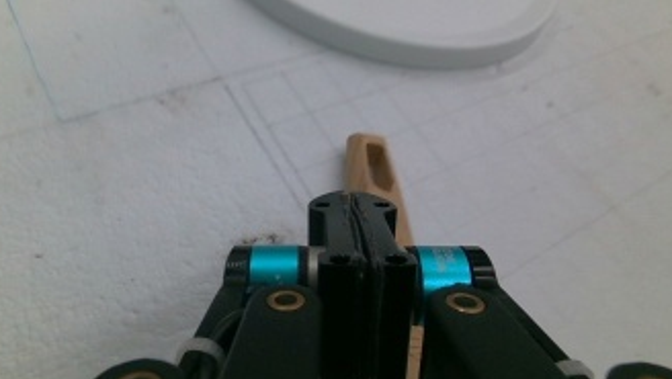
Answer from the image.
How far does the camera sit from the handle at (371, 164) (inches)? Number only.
6.8
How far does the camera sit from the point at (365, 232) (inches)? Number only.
3.5
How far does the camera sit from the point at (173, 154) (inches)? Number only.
6.5
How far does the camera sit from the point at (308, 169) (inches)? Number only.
6.9
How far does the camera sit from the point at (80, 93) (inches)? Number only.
6.7
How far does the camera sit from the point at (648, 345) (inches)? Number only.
6.6
